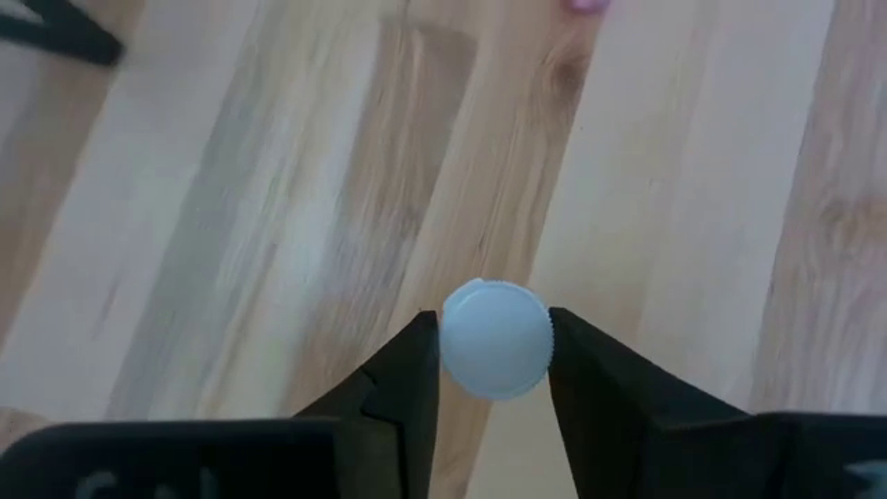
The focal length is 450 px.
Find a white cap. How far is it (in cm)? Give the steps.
Pixel: (496, 331)
Endpoints: (489, 398), (502, 281)
Size in the image = √((502 − 489)² + (398 − 281)²) = 118 px
Physical size ≈ 2.9 cm
Distance = focal length × physical size ÷ size in the image = 450 × 2.9 ÷ 118 = 11.1 cm
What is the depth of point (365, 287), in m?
0.17
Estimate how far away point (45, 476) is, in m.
0.04
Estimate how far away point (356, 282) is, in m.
0.17
